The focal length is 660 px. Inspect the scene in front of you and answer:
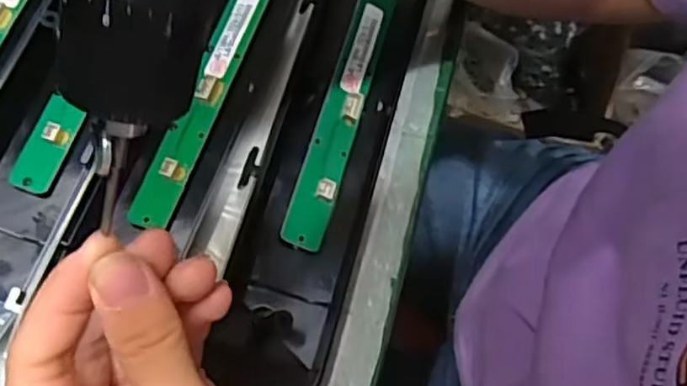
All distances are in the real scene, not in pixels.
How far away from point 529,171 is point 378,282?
0.924 ft

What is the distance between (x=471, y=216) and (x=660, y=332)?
28.1 cm

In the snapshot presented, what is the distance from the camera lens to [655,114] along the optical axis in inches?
11.78

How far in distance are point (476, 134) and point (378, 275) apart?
323 millimetres

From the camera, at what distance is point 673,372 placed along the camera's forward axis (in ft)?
0.812

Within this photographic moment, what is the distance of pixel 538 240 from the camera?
43.4cm

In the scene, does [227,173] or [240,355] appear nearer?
[240,355]

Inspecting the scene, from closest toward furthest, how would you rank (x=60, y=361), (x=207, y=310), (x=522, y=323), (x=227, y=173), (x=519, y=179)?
1. (x=60, y=361)
2. (x=207, y=310)
3. (x=227, y=173)
4. (x=522, y=323)
5. (x=519, y=179)

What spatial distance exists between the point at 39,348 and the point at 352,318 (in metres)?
0.141

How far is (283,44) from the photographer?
328mm

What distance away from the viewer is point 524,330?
389 millimetres

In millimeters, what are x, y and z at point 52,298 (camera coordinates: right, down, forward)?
(-82, 30, 184)

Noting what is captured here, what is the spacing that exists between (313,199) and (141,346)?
12.4 cm

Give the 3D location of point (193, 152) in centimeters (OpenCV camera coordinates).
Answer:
(-6.9, -1.8, 30.0)

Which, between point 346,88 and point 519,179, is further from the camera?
point 519,179

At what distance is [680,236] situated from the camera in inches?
10.53

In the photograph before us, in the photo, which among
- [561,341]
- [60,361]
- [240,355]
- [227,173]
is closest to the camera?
[60,361]

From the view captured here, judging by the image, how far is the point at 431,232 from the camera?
1.821 feet

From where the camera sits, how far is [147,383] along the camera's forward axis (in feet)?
0.595

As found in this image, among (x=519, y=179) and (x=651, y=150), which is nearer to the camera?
(x=651, y=150)

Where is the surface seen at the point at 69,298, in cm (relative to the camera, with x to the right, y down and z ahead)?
(-7.8, 3.0, 18.5)

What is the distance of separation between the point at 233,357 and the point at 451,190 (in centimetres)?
32.0

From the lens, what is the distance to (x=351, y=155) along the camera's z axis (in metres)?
0.312
